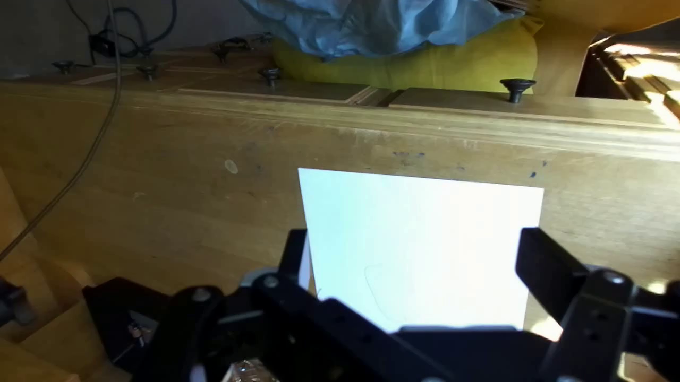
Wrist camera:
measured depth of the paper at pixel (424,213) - 35.1 centimeters
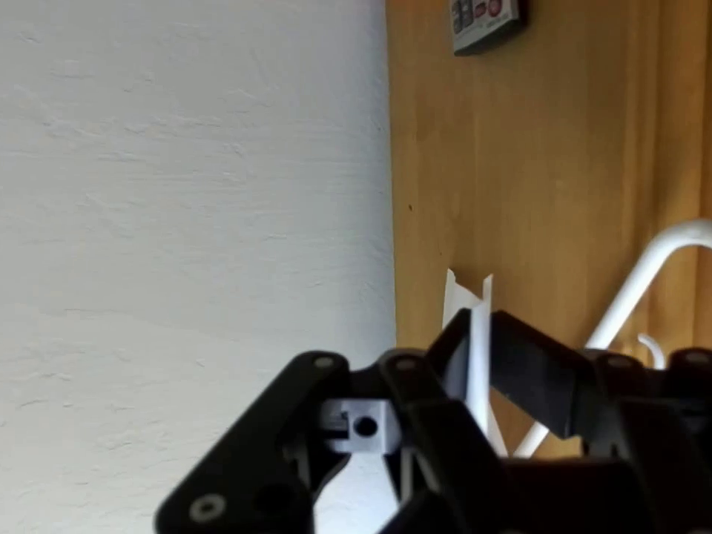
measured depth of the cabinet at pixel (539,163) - 22.6 centimeters
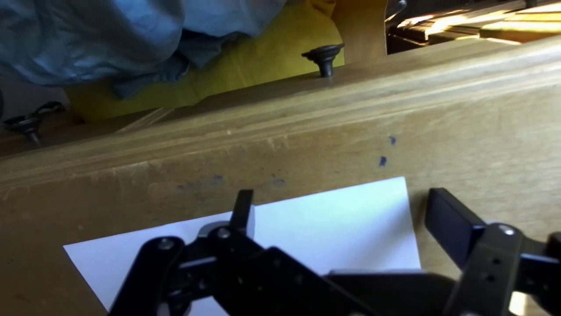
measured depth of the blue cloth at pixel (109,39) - 19.4 centimeters
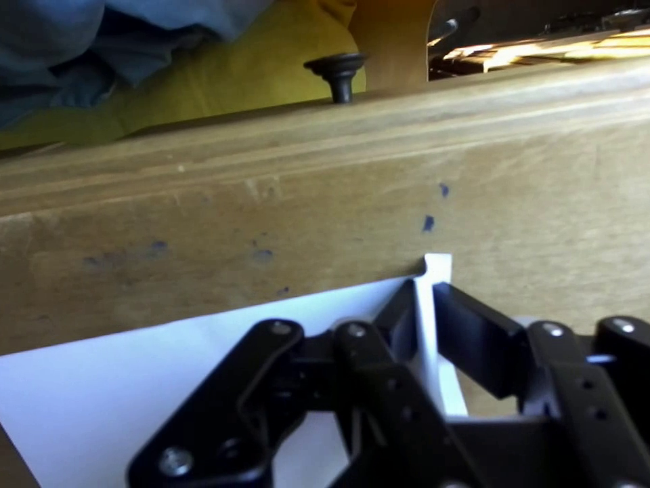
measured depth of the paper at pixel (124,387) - 18.4 centimeters
